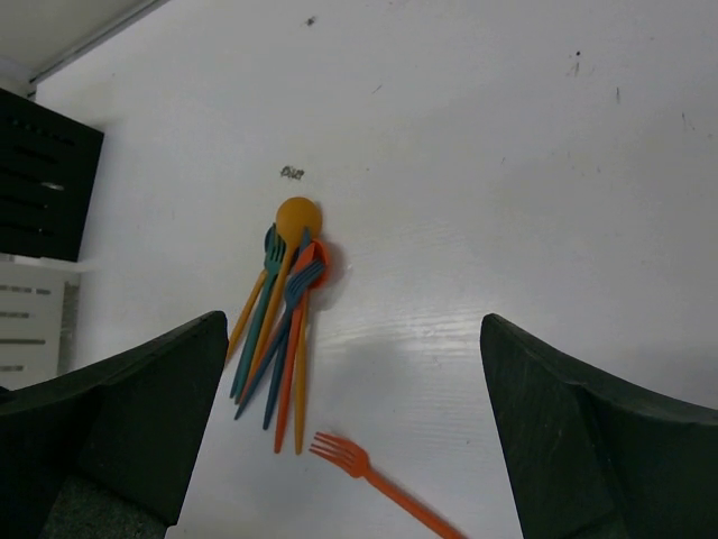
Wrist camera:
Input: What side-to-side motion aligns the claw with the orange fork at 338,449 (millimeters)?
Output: left: 20 millimeters
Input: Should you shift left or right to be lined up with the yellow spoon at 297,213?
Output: left
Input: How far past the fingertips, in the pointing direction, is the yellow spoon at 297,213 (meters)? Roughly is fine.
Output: around 0.21 meters
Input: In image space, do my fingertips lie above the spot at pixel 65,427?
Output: yes
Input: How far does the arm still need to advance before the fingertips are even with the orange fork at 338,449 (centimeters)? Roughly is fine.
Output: around 4 centimeters
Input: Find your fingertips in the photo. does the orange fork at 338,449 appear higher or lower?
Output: lower
